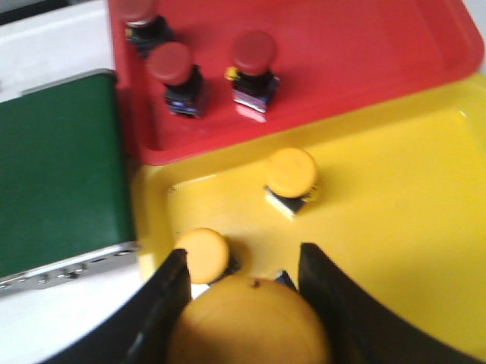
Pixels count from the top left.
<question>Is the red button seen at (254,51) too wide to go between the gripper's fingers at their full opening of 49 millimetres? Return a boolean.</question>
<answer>False</answer>
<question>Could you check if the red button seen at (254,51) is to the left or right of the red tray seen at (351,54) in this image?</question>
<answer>Left.</answer>
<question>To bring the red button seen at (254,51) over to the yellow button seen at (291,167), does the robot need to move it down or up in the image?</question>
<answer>Down.</answer>
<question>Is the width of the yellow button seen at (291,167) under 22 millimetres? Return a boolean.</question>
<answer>False</answer>
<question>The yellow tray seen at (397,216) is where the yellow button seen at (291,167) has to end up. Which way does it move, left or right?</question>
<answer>Right.</answer>
